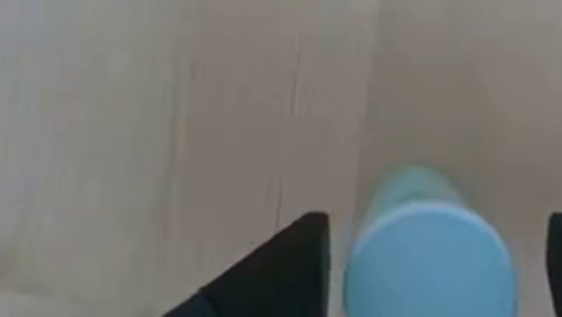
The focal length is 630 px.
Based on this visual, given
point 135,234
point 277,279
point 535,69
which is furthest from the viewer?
point 135,234

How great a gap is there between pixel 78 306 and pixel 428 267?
0.363ft

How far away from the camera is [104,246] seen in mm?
166

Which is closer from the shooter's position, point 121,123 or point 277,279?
point 277,279

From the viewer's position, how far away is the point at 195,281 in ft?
0.535

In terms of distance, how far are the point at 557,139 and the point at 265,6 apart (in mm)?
77

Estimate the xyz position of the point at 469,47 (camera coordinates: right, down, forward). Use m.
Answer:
(0.045, -0.026, 0.144)

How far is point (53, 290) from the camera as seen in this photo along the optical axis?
0.170 m

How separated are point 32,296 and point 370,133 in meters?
0.096

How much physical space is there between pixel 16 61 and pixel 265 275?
10.8 centimetres

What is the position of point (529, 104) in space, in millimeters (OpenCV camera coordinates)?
(59, -13, 143)

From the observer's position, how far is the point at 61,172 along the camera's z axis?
0.166 m

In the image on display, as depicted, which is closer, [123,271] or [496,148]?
[496,148]

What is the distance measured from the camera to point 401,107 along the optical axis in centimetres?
14.9

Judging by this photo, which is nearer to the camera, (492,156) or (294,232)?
(294,232)

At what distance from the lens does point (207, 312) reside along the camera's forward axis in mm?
76

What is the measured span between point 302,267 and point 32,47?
0.348ft

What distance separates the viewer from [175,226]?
16.2 cm

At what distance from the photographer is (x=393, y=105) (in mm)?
149

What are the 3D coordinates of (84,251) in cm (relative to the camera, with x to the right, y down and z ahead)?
(-4.8, 2.3, 16.7)

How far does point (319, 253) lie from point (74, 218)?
8.9cm

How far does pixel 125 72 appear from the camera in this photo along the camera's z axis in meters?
0.161

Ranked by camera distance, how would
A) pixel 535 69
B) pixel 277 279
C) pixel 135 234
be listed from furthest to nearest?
pixel 135 234, pixel 535 69, pixel 277 279
